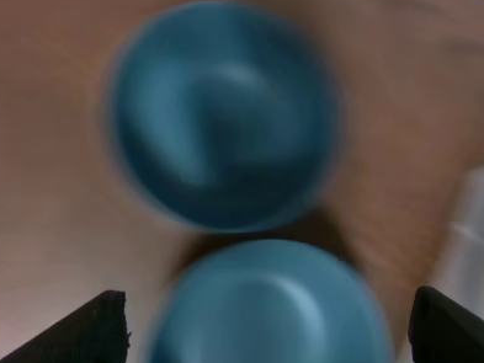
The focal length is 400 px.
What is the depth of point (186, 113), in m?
0.335
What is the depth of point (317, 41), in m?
0.380
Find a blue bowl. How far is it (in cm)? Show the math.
Location: (223, 105)
Endpoints: (222, 1), (222, 230)
Apparent size = 230 - 1 = 229 px
Real size ≈ 18.7 cm
Depth = focal length * real size / apparent size = 400 * 18.7 / 229 = 32.7 cm
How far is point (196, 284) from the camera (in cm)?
31.5
